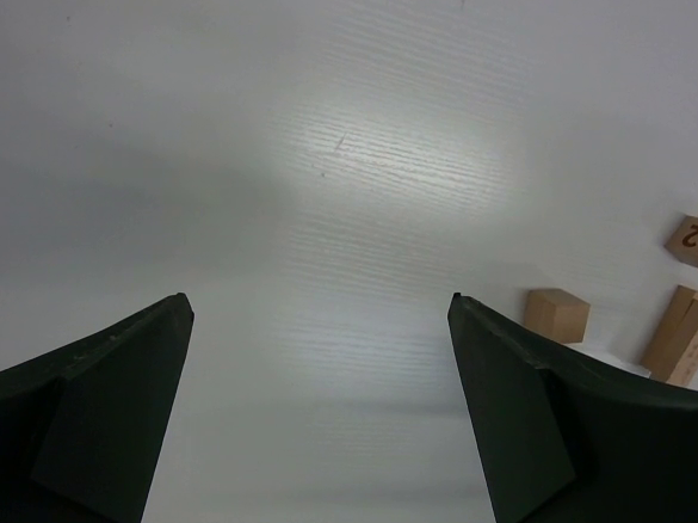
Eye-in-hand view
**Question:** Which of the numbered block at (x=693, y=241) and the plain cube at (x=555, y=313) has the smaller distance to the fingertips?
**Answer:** Go with the plain cube.

